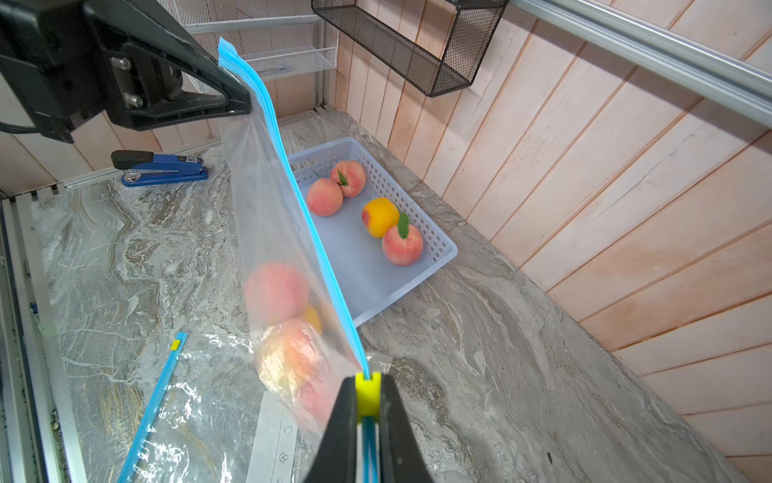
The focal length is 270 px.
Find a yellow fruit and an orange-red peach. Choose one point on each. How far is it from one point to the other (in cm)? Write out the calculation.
Yellow fruit: pixel (379, 212), depth ≈ 52.4 cm
Orange-red peach: pixel (403, 250), depth ≈ 48.9 cm
Offset in the image plane ≈ 8.0 cm
Depth offset = 52.4 - 48.9 = 3.5 cm
Distance = √(offset in the image plane² + depth offset²) = √(8.0² + 3.5²) = 8.7 cm
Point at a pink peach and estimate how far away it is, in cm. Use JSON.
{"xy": [325, 195], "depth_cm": 53.2}
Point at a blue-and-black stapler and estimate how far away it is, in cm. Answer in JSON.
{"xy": [148, 168], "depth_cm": 53.6}
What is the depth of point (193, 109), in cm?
17.5
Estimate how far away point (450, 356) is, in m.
0.446
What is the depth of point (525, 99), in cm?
46.0
